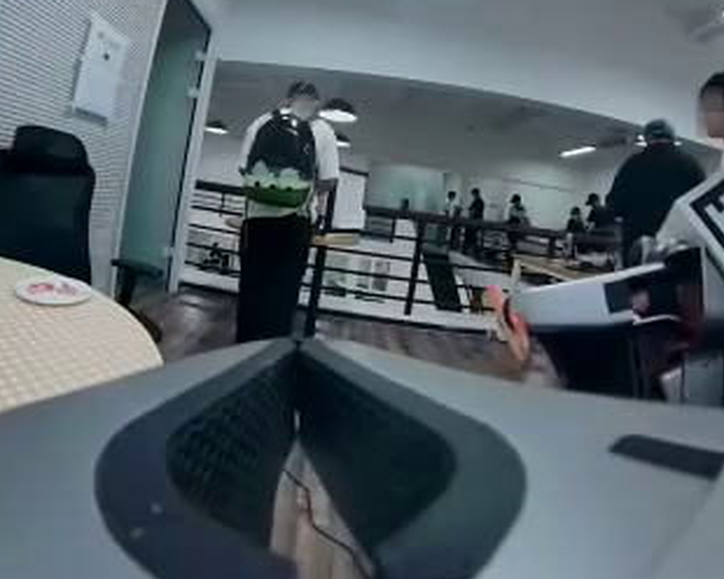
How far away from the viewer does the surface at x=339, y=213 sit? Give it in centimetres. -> approx. 232.9 cm
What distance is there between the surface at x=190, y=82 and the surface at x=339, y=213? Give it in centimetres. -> approx. 170.9 cm
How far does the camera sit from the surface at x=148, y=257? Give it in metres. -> approx. 2.554 m
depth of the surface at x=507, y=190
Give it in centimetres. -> approx. 426.6 cm
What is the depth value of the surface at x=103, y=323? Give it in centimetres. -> approx. 52.7 cm
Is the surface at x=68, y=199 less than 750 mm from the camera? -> no
